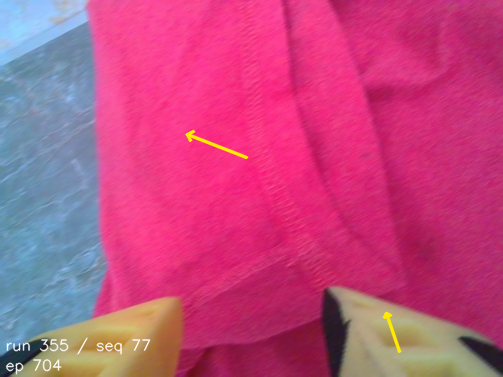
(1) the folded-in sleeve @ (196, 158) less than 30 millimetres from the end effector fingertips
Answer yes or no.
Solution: no
